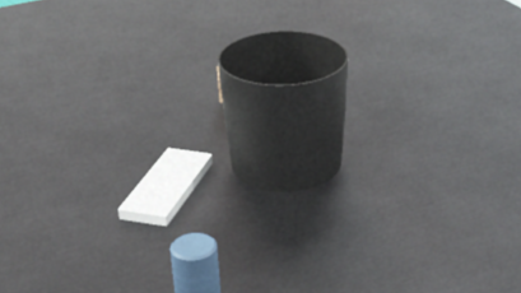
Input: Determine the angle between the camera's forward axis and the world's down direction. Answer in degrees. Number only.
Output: 60
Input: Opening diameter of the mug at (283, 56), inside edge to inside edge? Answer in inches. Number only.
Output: 3.4
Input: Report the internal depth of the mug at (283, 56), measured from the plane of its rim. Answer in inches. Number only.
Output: 3.0
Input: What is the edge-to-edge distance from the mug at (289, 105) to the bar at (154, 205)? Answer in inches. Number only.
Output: 0.5
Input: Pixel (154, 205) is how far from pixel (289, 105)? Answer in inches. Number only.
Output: 4.4
